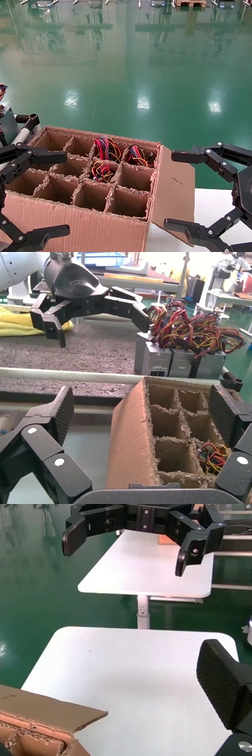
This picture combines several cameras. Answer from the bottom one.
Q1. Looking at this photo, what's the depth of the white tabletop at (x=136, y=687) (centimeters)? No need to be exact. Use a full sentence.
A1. The distance between the lens and the white tabletop at (x=136, y=687) is 84 cm.

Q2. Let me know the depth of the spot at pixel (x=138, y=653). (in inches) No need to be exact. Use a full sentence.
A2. From the viewpoint of this photo, the spot at pixel (x=138, y=653) is 38 in away.

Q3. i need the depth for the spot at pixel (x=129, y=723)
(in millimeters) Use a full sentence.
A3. From the viewpoint of this photo, the spot at pixel (x=129, y=723) is 743 mm away.

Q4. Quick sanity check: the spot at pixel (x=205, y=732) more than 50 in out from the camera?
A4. no

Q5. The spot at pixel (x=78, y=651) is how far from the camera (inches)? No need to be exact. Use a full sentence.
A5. The distance from the camera to the spot at pixel (x=78, y=651) is 38 in.

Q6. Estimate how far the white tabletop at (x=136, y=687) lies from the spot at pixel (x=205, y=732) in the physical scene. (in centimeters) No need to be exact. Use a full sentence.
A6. Taking depth into account, the spot at pixel (x=205, y=732) and the white tabletop at (x=136, y=687) are 20 cm apart.

